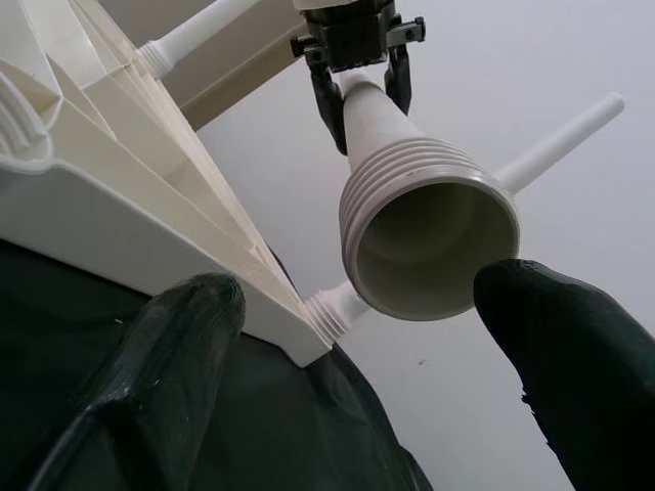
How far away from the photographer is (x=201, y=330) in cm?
7.5

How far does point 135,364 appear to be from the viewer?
0.199 ft

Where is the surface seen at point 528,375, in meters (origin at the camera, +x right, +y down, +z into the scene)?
(0.041, 0.028, 0.085)

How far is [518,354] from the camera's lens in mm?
88

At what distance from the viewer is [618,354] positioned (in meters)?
0.063

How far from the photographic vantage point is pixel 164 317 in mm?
71

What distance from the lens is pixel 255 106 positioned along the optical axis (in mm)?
816

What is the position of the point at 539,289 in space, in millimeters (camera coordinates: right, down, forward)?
(40, 10, 78)

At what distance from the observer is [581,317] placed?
70 mm

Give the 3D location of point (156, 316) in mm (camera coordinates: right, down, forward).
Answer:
(-29, 13, 71)

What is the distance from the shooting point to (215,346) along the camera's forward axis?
0.082 meters

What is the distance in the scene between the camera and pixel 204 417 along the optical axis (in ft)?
0.268
